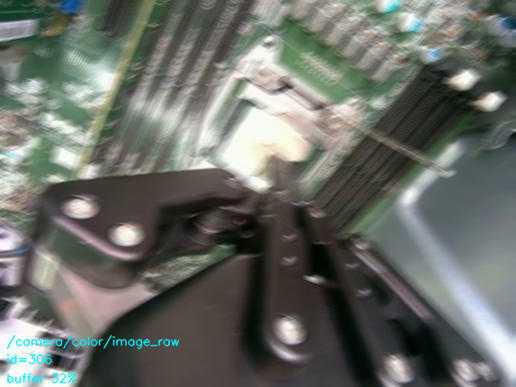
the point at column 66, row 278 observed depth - 65 mm
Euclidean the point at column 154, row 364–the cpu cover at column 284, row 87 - 145 mm
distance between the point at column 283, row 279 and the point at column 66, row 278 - 47 mm
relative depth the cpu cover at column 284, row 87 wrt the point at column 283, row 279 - 91 mm
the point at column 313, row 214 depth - 125 mm
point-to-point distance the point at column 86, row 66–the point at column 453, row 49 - 186 mm
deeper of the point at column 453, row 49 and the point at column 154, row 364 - the point at column 453, row 49
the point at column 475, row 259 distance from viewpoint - 148 mm
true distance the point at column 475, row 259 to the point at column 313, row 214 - 87 mm
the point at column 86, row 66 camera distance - 161 mm
